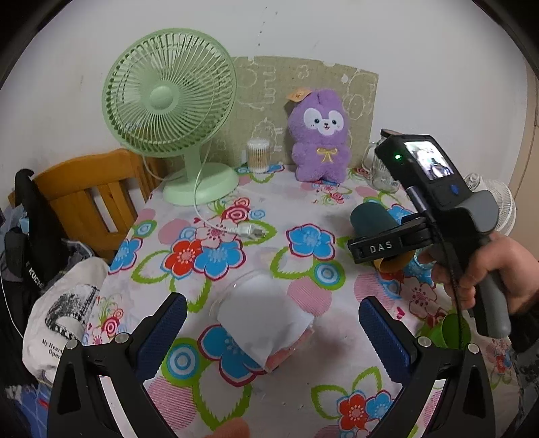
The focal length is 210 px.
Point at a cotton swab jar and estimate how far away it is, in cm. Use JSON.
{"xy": [258, 155], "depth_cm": 44.8}
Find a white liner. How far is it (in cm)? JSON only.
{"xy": [266, 320], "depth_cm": 15.1}
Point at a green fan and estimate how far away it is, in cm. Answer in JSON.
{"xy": [172, 104], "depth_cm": 22.0}
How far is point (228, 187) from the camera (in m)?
0.410
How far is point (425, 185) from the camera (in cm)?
12.5
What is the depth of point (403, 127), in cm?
45.7
